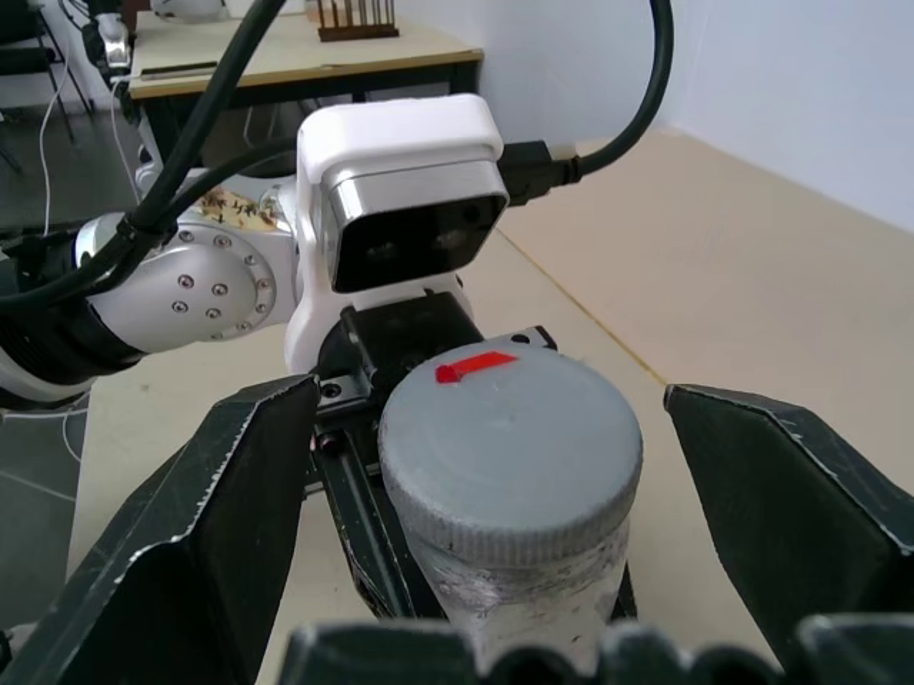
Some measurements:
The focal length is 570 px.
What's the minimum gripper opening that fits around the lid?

0.046 m.

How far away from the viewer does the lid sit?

0.098 m.

